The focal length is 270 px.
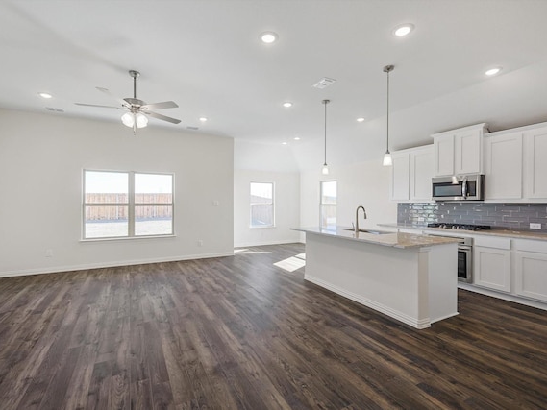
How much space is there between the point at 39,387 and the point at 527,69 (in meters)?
5.82

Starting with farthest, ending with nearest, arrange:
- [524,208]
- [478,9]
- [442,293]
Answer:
1. [524,208]
2. [442,293]
3. [478,9]

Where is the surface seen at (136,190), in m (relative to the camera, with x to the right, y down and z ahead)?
(-3.03, -0.32, 6.03)

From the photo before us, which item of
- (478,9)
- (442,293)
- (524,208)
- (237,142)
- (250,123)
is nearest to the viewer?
(478,9)

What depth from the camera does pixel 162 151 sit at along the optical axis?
20.3 ft

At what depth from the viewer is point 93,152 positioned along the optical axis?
557 cm

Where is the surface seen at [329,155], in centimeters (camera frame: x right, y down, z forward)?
(155, -139, 765)

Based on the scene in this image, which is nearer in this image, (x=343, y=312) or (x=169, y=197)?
(x=343, y=312)

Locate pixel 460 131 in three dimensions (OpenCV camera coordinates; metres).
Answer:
(3.09, -1.22, 4.54)

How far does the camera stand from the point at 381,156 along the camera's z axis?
6566 millimetres

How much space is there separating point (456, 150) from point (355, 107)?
6.04ft

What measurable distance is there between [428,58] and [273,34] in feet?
5.81

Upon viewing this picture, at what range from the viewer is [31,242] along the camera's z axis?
511 centimetres

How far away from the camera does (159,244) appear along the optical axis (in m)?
6.21

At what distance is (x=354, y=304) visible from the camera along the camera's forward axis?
3715 mm

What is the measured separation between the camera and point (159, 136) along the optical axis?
20.1 feet

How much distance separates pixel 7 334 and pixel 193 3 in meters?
3.73

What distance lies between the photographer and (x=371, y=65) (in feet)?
10.6

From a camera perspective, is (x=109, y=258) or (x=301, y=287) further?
(x=109, y=258)

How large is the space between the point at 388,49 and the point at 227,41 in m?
1.68

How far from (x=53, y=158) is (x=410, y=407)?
21.6 ft

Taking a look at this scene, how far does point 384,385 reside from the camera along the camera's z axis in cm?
207

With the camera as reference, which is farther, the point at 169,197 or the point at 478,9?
the point at 169,197
